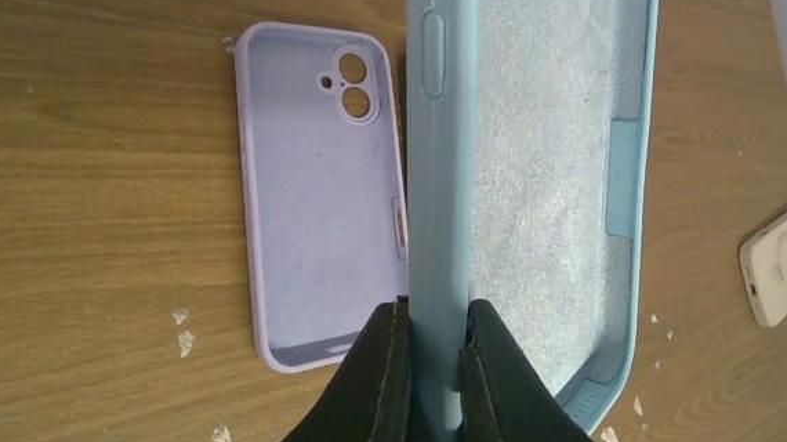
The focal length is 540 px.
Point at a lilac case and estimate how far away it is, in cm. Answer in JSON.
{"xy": [322, 184], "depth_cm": 25.0}
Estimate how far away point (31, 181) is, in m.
0.188
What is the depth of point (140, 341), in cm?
19.9
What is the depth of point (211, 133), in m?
0.228
